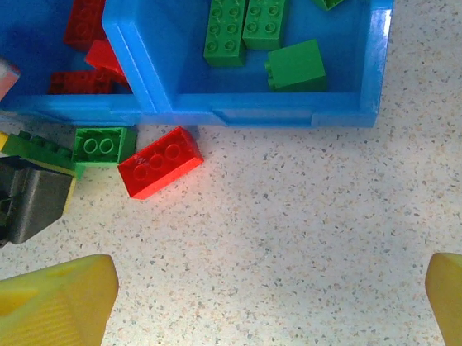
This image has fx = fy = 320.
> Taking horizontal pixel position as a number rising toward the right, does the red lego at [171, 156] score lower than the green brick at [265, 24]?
yes
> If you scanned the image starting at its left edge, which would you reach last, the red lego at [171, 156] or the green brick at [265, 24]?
the green brick
